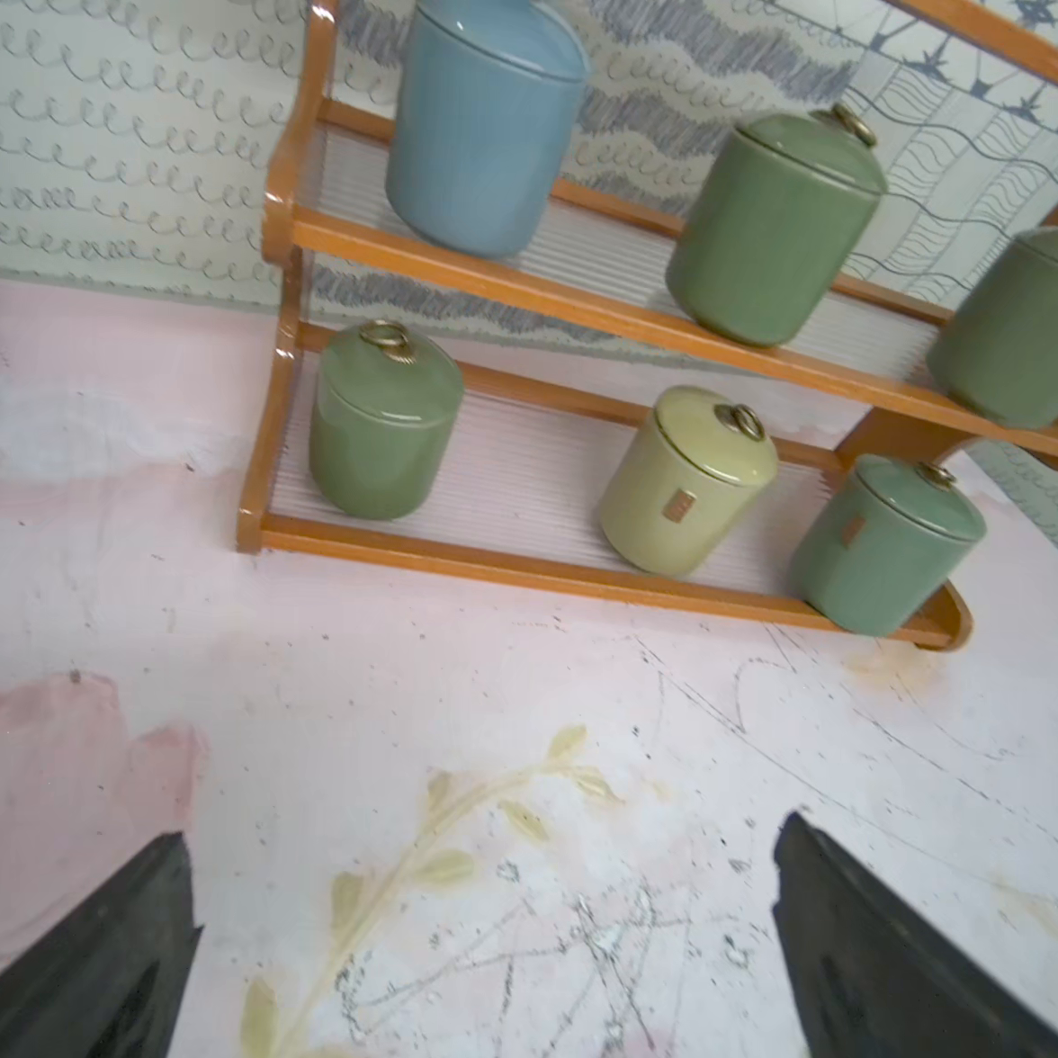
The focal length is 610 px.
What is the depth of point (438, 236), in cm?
26.5
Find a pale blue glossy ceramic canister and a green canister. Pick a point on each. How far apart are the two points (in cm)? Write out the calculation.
Pale blue glossy ceramic canister: pixel (497, 65), depth ≈ 22.0 cm
Green canister: pixel (389, 391), depth ≈ 29.5 cm
Difference across the image ≈ 10.8 cm
Depth difference = 29.5 - 22.0 = 7.5 cm
Straight-line distance = sqrt(difference across the image^2 + depth difference^2) = sqrt(10.8^2 + 7.5^2) = 13.1 cm
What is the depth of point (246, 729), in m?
0.272
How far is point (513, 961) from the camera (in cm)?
24.7
